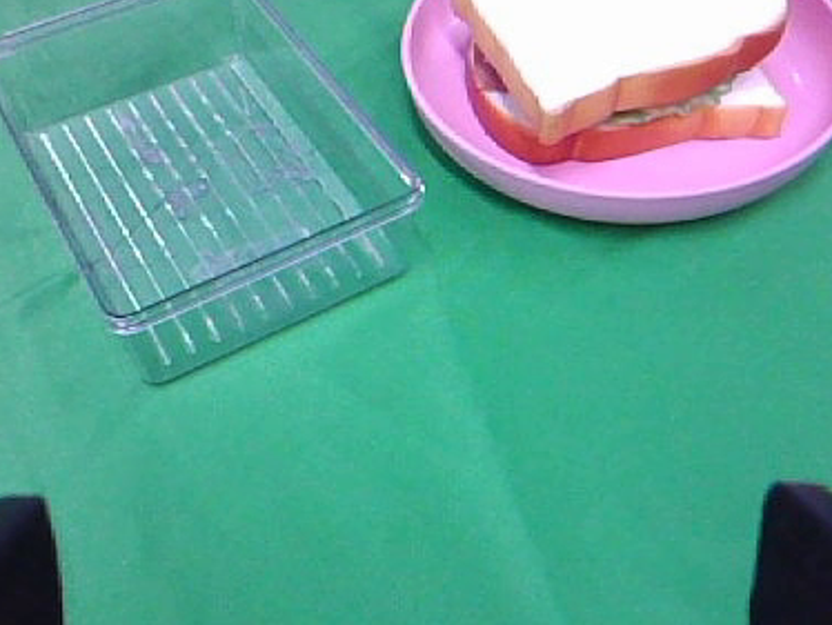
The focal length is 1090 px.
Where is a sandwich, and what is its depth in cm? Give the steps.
Position in the image: (617, 43)
Edge pixels: (465, 65), (787, 20)
Size in the image = sqrt((787 - 465)^2 + (65 - 20)^2) = 325 px
True size ≈ 14.4 cm
Depth = focal length * true size / size in the image = 1090 * 14.4 / 325 = 48.3 cm
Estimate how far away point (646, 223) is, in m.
0.483
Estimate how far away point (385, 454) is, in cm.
41.1
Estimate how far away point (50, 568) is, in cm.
11.8
